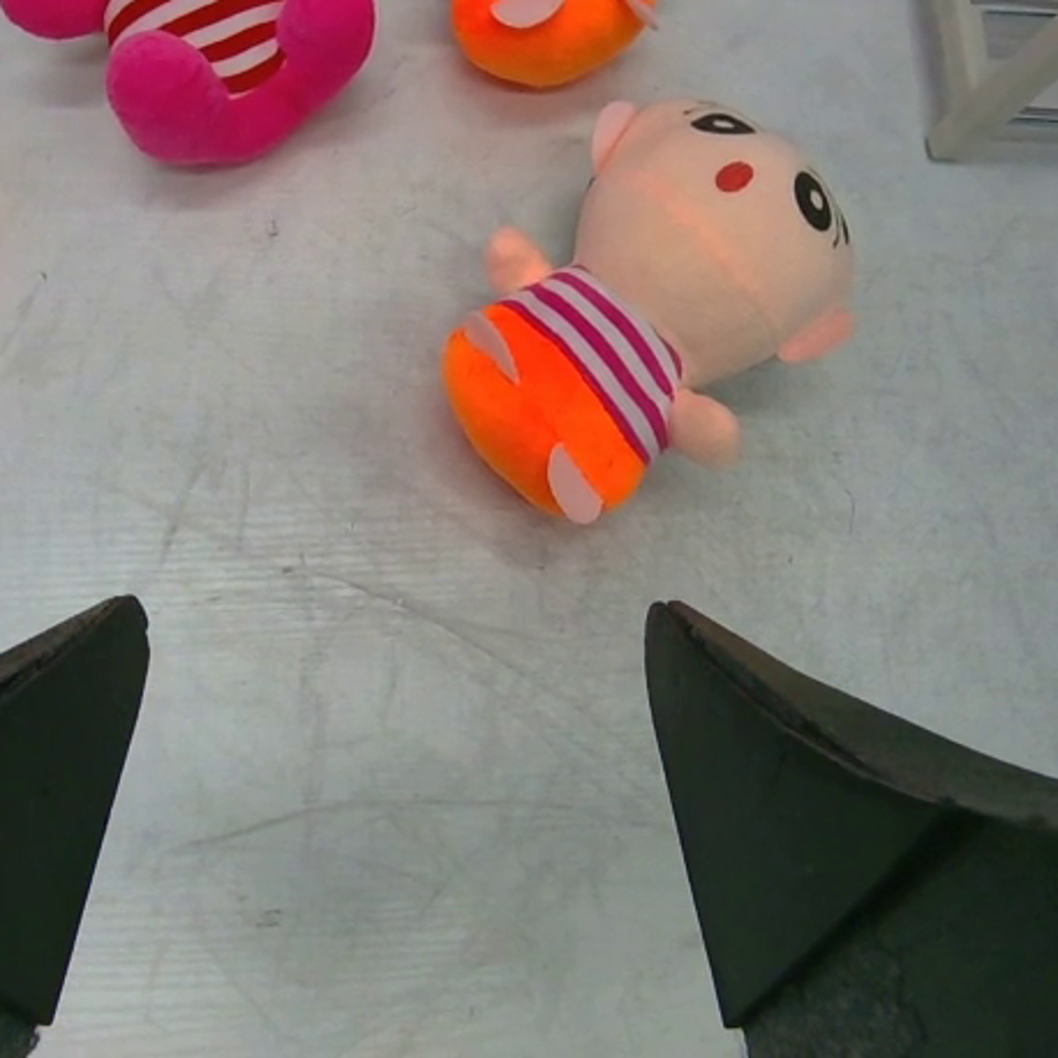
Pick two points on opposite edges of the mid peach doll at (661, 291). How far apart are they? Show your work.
Real size ≈ 15.5 cm
Edge pixels: (497, 470), (795, 148)
Size in pixels = sqrt((795 - 497)^2 + (470 - 148)^2) = 439 px
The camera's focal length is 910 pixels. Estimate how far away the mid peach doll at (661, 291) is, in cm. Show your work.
Distance from the camera = focal length * real size / size in pixels = 910 * 15.5 / 439 = 32.1 cm
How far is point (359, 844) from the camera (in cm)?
34.4
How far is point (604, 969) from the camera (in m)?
0.346
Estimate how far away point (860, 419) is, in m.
0.405
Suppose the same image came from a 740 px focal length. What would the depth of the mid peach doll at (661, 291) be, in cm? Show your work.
Distance from the camera = focal length * real size / size in pixels = 740 * 15.5 / 439 = 26.1 cm
